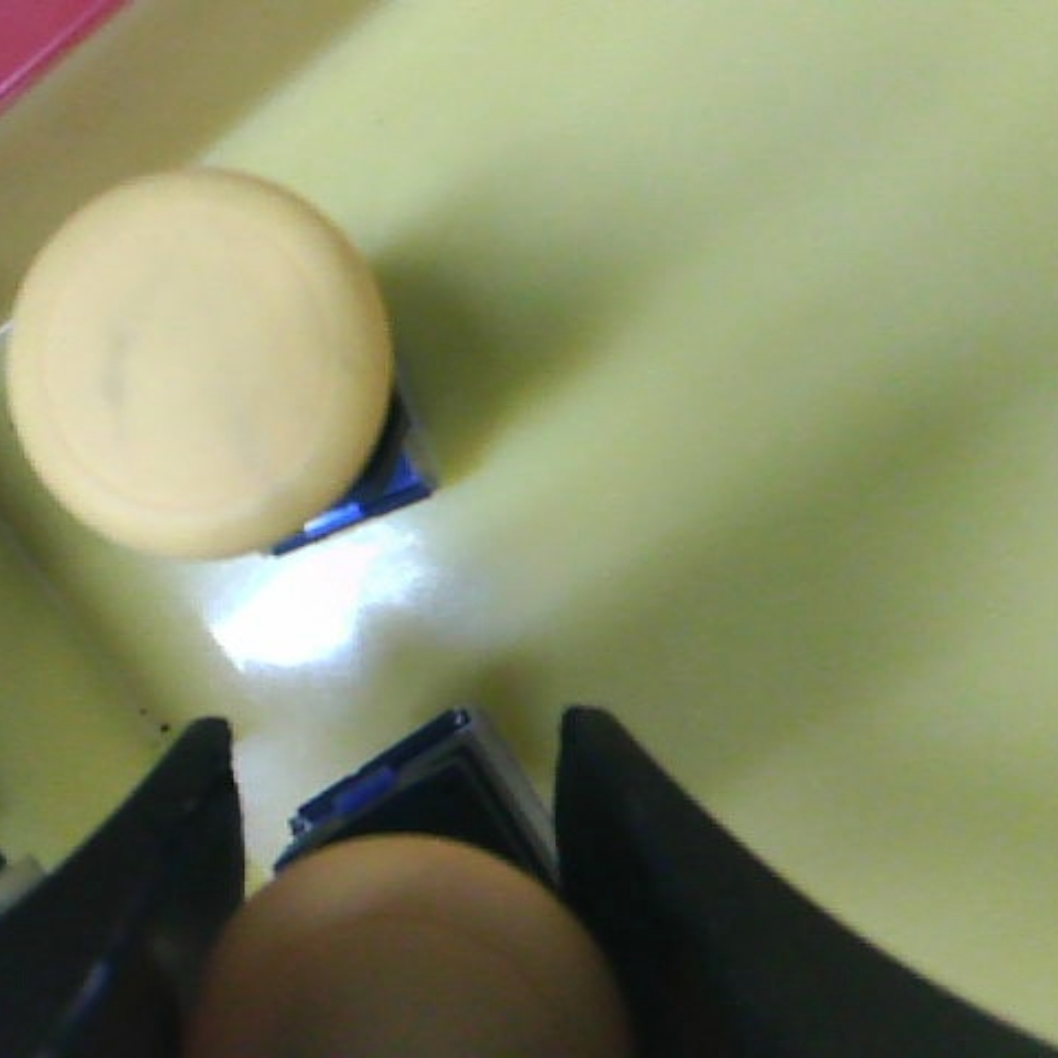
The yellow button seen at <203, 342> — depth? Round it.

about 11 centimetres

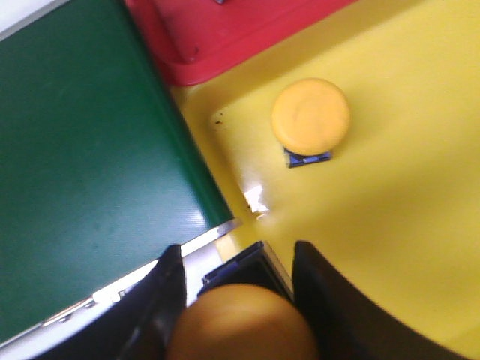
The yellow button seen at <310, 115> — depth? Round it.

about 18 centimetres

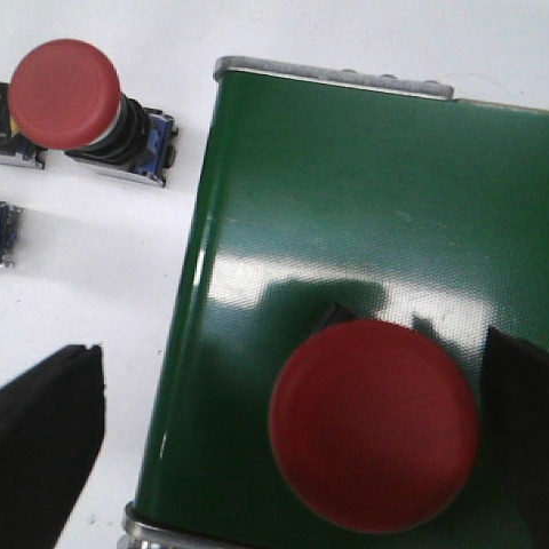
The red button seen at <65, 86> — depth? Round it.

about 19 centimetres

